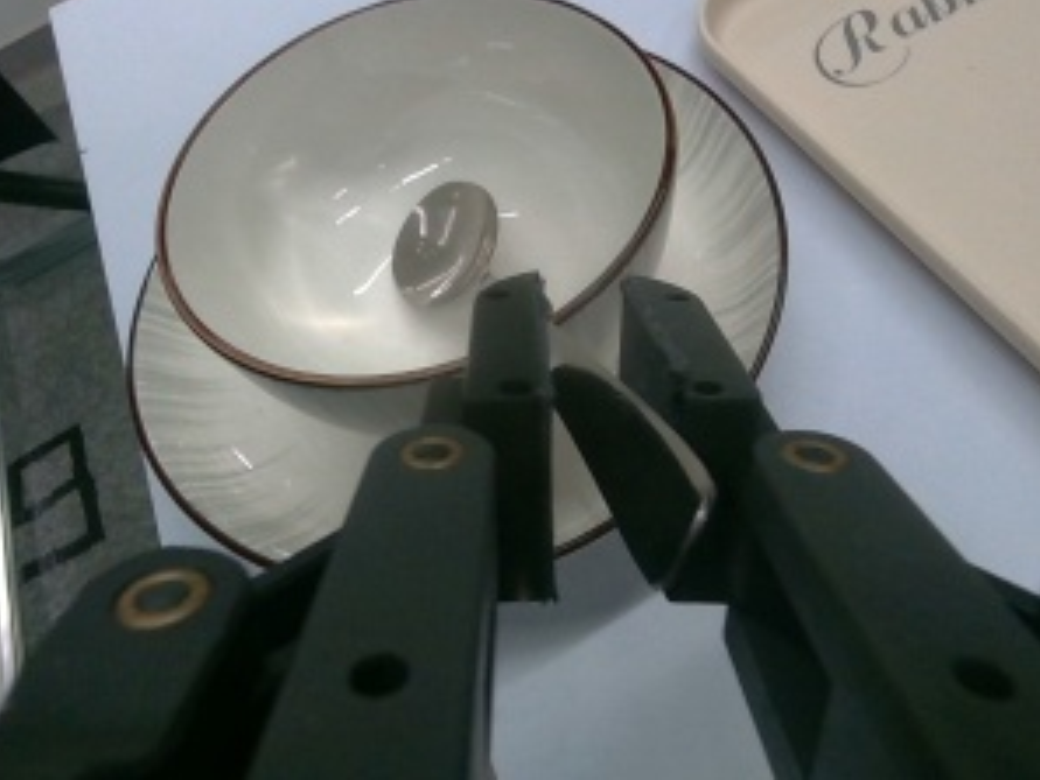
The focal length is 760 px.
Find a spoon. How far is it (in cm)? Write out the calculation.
Position in the image: (449, 229)
Edges: (444, 183), (444, 299)
Apparent size = 299 − 183 = 116 px
Physical size ≈ 3.4 cm
Distance from the camera = focal length × physical size ÷ apparent size = 760 × 3.4 ÷ 116 = 22.3 cm
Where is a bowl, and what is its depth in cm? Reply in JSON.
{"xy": [481, 85], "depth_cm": 20.2}
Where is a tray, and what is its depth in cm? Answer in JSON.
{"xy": [1020, 85], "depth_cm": 23.2}
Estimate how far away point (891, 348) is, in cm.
20.0
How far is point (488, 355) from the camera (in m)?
0.10
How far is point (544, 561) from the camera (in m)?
0.09
